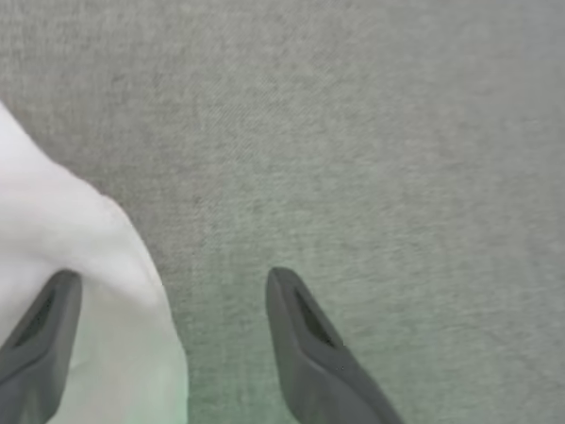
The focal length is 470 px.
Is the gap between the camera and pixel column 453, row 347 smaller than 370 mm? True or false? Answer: true
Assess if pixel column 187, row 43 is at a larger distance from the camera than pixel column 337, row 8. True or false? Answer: false
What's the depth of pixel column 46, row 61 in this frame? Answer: Looks like 123 mm.
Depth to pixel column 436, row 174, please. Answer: The camera is 173 mm from pixel column 436, row 174.
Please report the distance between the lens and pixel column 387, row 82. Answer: Around 174 mm.
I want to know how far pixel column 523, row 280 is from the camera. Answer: Around 178 mm.
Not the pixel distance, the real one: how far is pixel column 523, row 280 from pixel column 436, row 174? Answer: About 45 mm.
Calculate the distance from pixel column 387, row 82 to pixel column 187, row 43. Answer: 71 mm or so.
